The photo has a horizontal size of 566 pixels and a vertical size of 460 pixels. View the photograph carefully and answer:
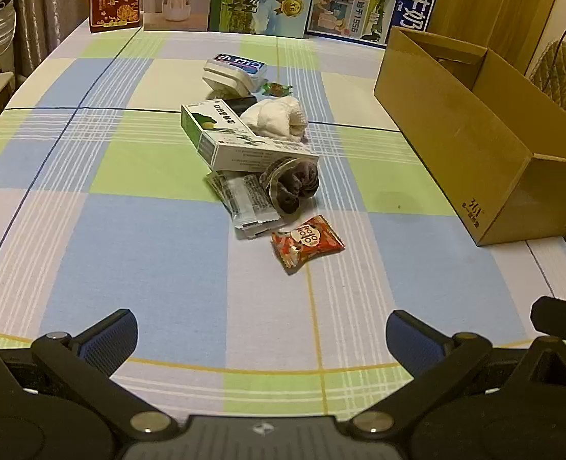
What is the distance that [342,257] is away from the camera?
350 mm

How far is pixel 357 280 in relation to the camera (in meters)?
0.334

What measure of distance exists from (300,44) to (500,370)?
2.457 ft

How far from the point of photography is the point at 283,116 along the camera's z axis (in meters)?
0.417

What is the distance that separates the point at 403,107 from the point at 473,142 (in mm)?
162

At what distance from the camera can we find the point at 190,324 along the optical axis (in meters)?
0.277

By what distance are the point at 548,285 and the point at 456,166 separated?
0.184 m

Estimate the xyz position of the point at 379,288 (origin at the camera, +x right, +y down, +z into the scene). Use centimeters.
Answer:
(8.7, 5.3, 33.1)

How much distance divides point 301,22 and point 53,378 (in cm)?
78.4

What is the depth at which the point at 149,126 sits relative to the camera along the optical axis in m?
0.444

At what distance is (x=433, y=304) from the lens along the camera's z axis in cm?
32.7

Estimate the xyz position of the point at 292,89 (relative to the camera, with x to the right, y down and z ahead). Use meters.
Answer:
(0.016, -0.217, 0.562)

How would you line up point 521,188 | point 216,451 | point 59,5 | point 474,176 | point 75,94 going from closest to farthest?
point 216,451 < point 521,188 < point 474,176 < point 75,94 < point 59,5

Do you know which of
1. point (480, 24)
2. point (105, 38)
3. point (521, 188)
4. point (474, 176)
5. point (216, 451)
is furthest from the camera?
point (480, 24)

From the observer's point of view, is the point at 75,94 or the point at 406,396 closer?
the point at 406,396

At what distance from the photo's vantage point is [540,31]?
0.842m

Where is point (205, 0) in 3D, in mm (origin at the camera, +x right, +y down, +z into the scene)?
(-145, -445, 634)

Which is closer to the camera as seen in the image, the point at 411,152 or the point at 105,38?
the point at 411,152

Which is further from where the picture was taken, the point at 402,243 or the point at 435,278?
the point at 402,243

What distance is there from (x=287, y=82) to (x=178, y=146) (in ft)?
0.791

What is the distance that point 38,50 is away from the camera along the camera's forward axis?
1322mm

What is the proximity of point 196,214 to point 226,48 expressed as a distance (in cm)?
42.3

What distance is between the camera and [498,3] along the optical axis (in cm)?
78.0
